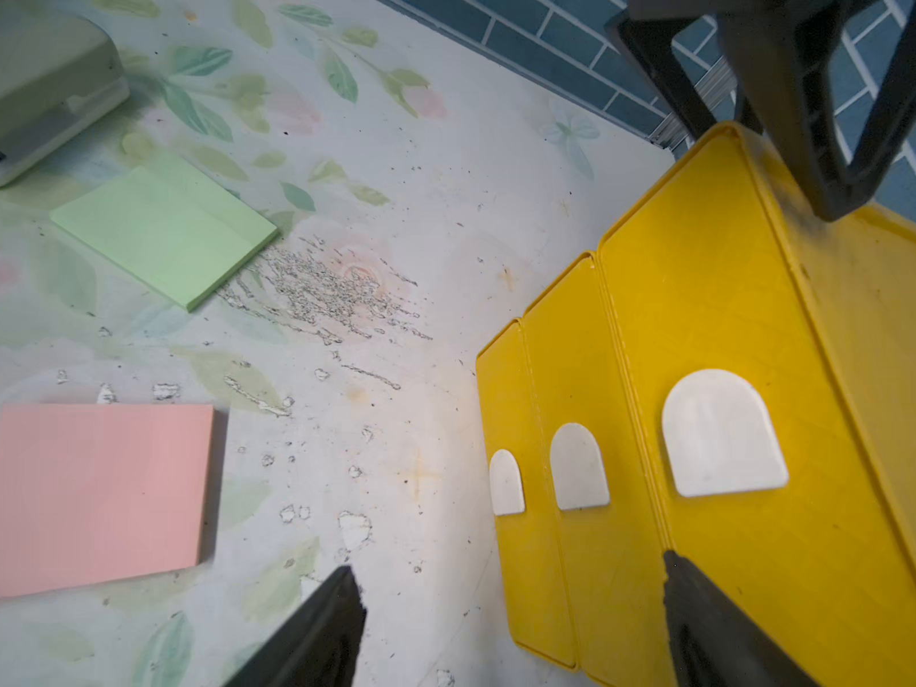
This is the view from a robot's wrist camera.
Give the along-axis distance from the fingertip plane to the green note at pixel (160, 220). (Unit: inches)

About 7.1 in.

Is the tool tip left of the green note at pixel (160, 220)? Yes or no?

No.

